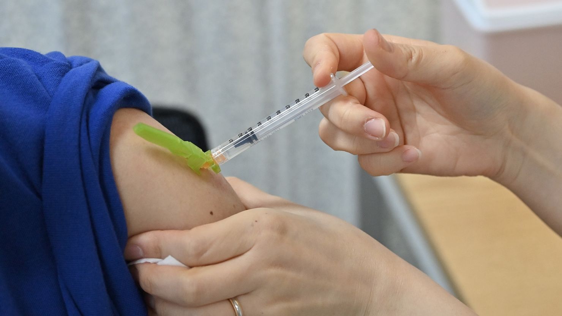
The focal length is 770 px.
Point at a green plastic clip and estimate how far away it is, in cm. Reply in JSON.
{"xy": [179, 147], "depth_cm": 39.5}
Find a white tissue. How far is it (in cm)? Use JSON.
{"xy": [160, 261], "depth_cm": 38.8}
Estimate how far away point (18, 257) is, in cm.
35.3
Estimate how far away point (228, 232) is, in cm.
38.2
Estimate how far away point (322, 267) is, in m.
0.40
